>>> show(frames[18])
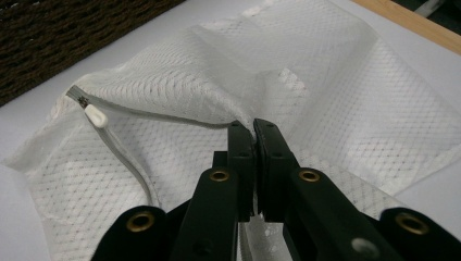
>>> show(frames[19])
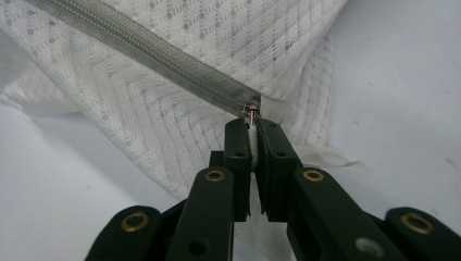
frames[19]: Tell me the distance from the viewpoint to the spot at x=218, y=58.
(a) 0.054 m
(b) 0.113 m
(b)
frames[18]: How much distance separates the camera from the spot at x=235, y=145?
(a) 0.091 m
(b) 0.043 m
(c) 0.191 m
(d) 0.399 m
(a)
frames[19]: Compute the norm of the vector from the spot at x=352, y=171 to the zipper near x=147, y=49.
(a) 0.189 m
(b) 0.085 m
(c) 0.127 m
(c)
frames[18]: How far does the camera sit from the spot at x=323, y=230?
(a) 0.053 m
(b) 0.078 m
(a)
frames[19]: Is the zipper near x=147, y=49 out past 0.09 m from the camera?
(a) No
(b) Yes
(b)
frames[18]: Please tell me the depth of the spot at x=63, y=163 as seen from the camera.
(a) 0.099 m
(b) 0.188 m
(b)
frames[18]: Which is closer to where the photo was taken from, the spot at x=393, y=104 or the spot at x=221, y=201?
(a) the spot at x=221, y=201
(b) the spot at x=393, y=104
(a)
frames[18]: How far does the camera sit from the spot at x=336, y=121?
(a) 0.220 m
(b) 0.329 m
(a)
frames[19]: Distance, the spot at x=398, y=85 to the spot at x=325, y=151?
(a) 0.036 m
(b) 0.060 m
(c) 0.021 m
(b)
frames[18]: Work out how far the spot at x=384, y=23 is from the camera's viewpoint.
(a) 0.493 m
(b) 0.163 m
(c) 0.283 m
(c)
